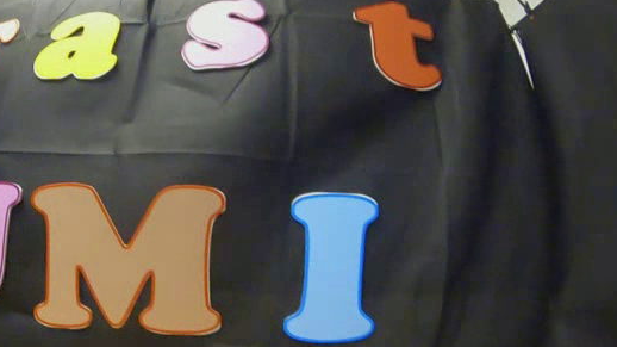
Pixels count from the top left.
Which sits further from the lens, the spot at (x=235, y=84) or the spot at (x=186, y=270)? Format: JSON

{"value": "spot at (x=235, y=84)"}

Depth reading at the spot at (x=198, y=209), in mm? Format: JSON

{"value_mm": 606}

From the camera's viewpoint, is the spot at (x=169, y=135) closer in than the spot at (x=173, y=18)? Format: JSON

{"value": true}

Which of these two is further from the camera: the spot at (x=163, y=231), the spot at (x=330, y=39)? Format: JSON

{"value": "spot at (x=330, y=39)"}

